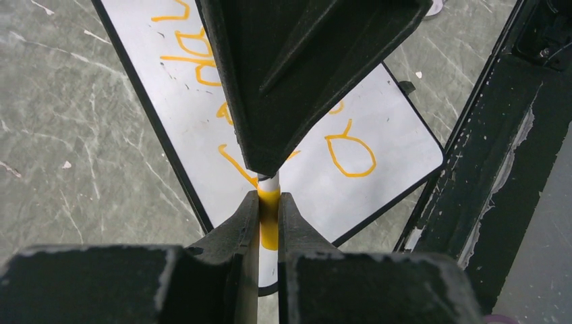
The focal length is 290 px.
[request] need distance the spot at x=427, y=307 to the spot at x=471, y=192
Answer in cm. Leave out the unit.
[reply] 40.0
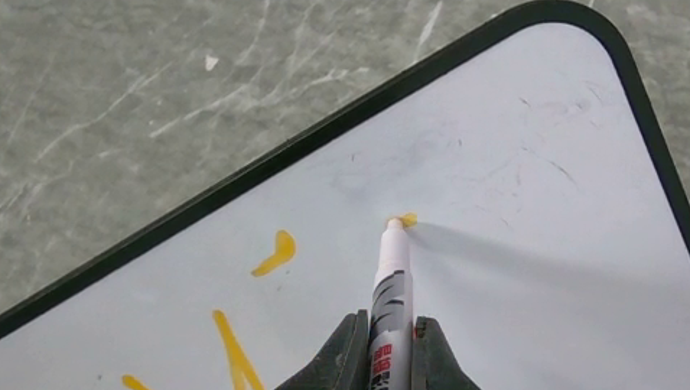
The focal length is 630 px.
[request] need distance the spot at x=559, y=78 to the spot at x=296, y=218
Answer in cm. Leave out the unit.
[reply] 8.4
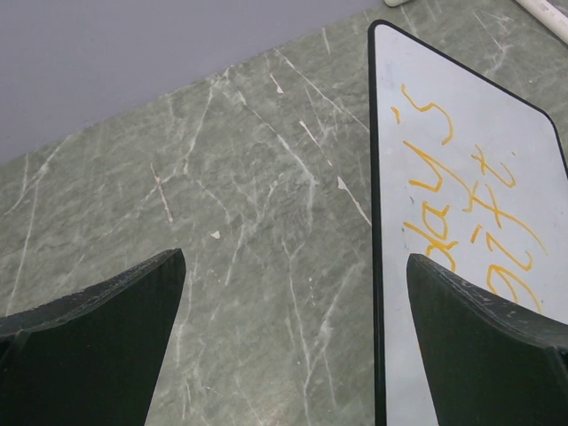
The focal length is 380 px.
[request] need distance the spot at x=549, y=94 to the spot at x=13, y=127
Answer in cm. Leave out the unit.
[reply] 77.7
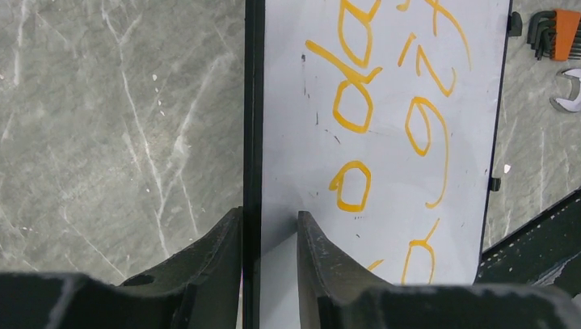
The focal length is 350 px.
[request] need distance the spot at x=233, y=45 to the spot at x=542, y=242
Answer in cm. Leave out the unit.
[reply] 40.6
